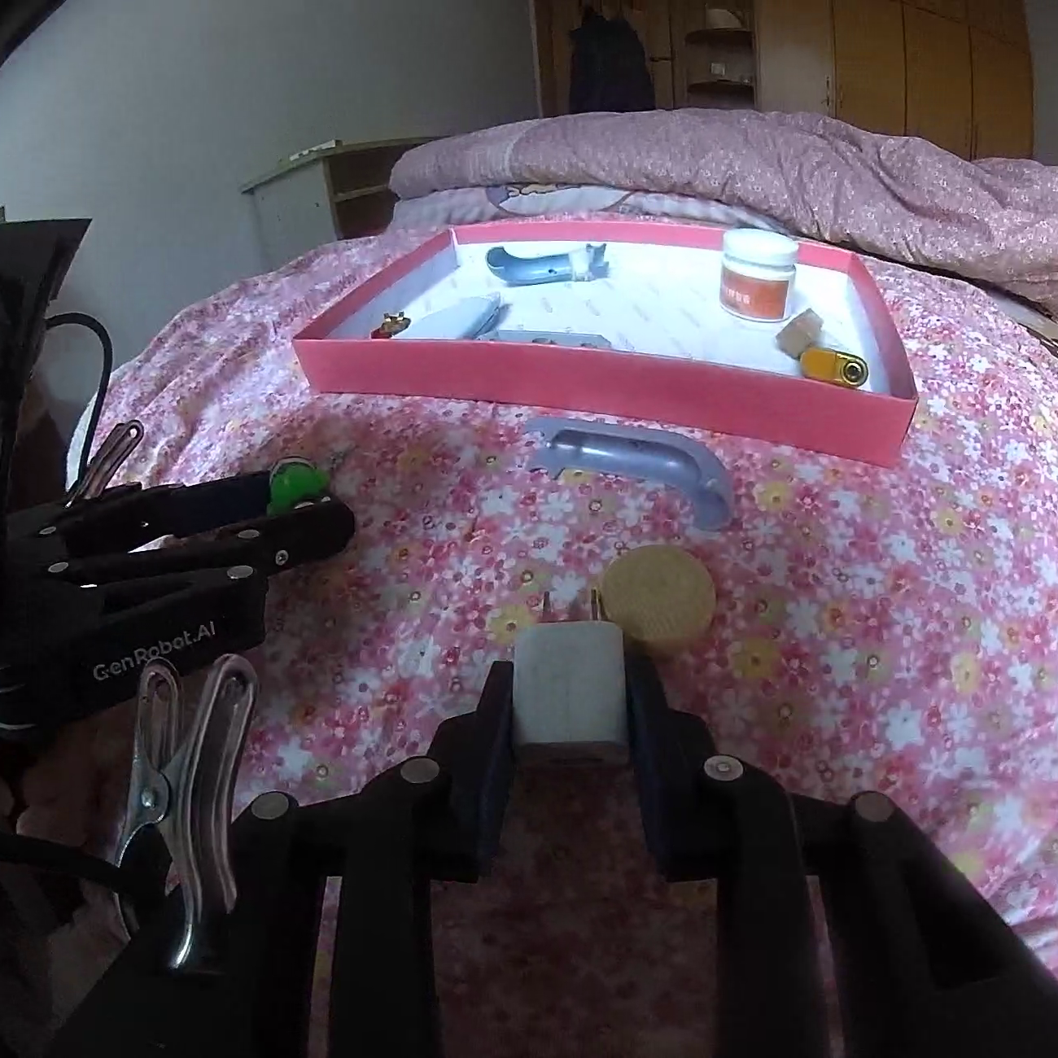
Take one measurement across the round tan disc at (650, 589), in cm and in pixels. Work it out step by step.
True size ≈ 3.2 cm
Endpoints: (611, 563), (708, 627)
Apparent size = √((708 − 611)² + (627 − 563)²) = 116 px
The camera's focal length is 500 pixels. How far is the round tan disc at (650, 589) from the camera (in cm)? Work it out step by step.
Distance from the camera = focal length × true size / apparent size = 500 × 3.2 / 116 = 13.8 cm
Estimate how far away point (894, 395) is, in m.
0.166
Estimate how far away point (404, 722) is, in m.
0.123
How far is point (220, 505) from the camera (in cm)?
16.2
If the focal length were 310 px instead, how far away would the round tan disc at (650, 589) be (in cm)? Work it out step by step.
Distance from the camera = focal length × true size / apparent size = 310 × 3.2 / 116 = 8.6 cm
